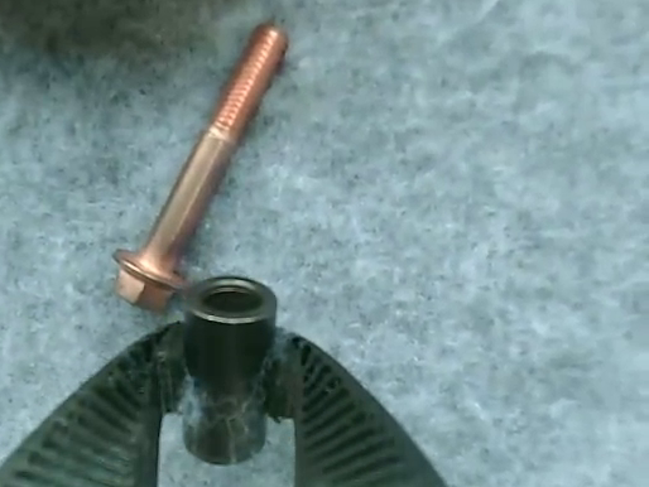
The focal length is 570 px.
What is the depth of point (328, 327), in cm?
14.2
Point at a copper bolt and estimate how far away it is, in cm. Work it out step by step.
Location: (148, 279)
Edges: (130, 300), (285, 52)
Size in pixels = sqrt((285 - 130)**2 + (300 - 52)**2) = 292 px
Physical size ~ 7.3 cm
Distance from the camera = focal length * physical size / size in pixels = 570 * 7.3 / 292 = 14.2 cm
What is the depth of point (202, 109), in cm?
15.1
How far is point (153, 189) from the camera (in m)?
0.154
